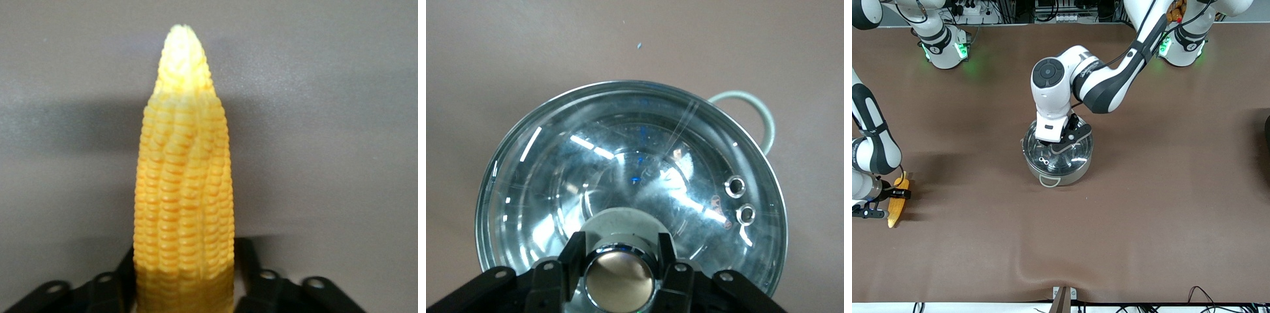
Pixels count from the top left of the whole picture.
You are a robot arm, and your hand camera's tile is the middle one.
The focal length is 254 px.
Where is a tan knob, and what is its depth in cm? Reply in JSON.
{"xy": [619, 284], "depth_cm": 14.3}
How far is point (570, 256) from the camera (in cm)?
12.9
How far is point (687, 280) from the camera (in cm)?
10.5
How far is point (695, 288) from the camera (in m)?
0.11
